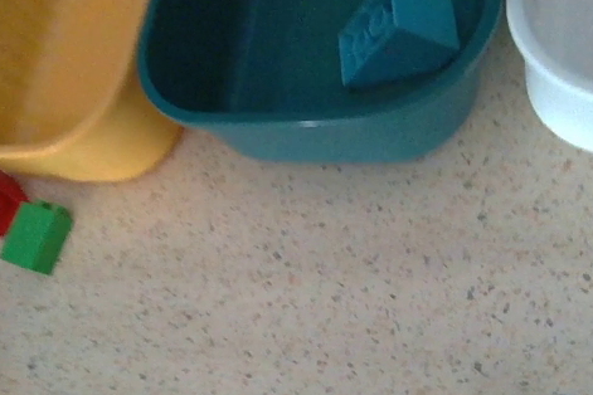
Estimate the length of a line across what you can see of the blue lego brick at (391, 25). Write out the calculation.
Actual span ≈ 6.0 cm
Endpoints: (339, 37), (453, 12)
Span in the image = √((453 − 339)² + (37 − 12)²) = 117 px
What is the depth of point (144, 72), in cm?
22.7
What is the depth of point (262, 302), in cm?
25.2
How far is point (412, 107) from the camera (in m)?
0.180
